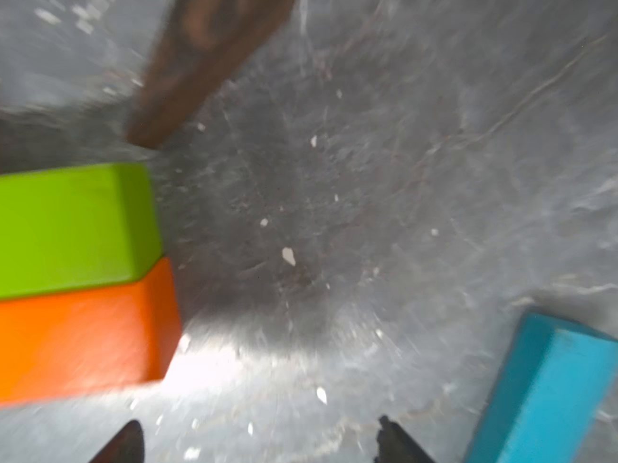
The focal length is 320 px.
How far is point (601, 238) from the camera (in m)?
0.13
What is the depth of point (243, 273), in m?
0.12
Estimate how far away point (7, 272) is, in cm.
9.0
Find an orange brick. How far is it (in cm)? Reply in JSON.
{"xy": [19, 351], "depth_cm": 9.4}
